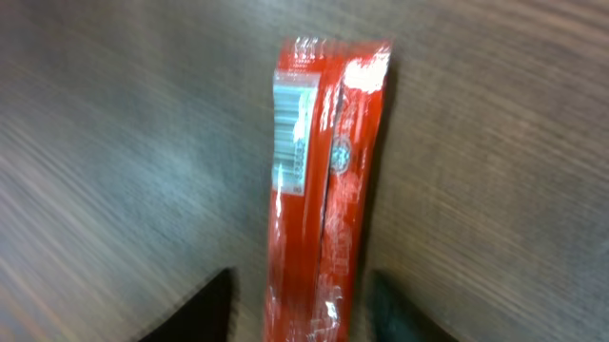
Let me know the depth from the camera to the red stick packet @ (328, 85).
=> 75 millimetres
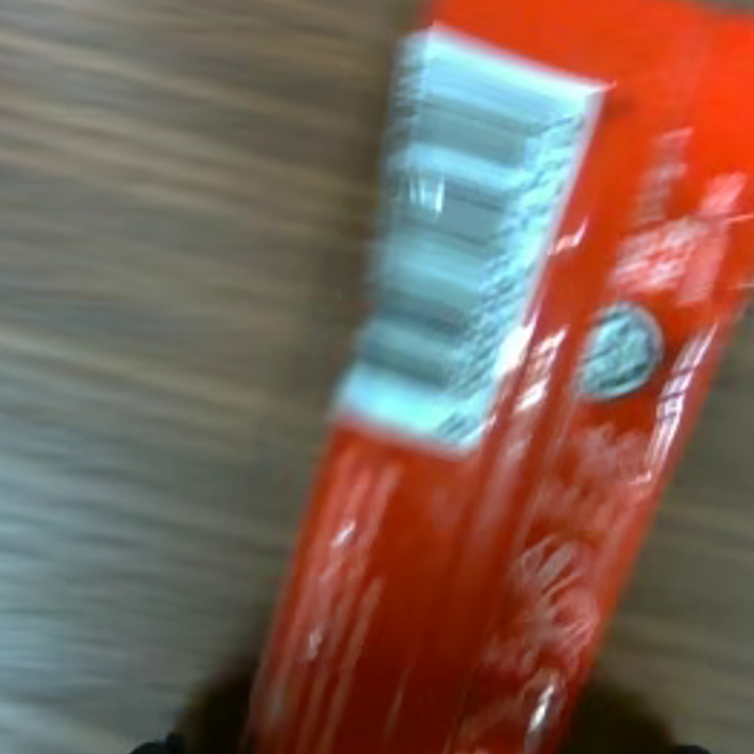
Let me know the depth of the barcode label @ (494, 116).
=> 75 millimetres
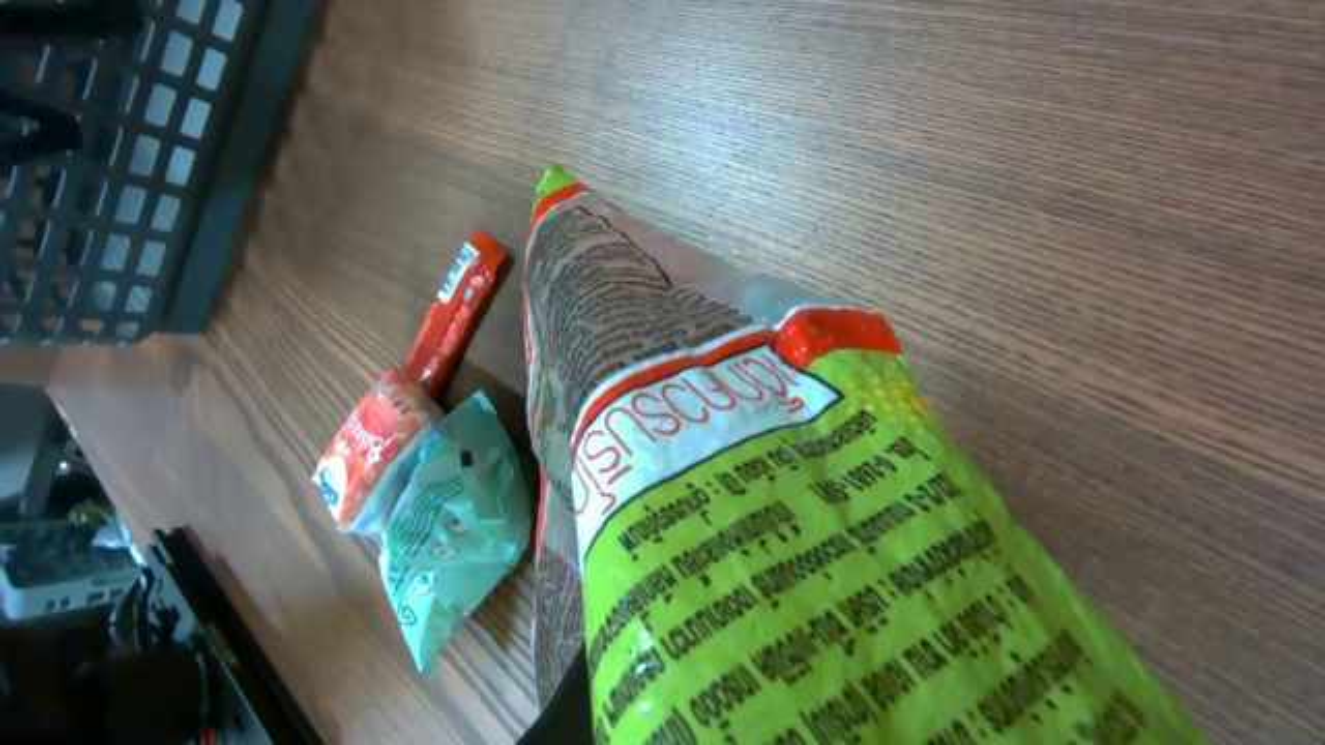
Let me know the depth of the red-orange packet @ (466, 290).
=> 358 millimetres
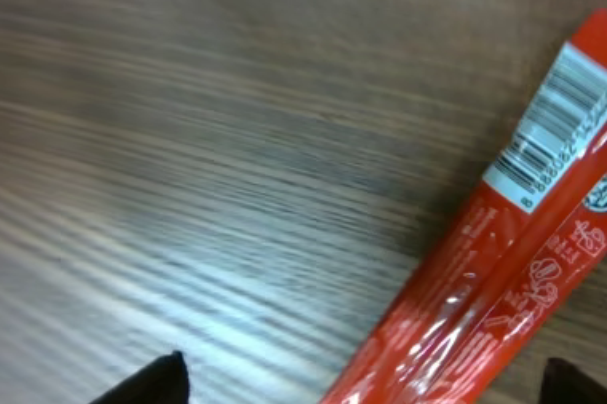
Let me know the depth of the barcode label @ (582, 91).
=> 106 millimetres
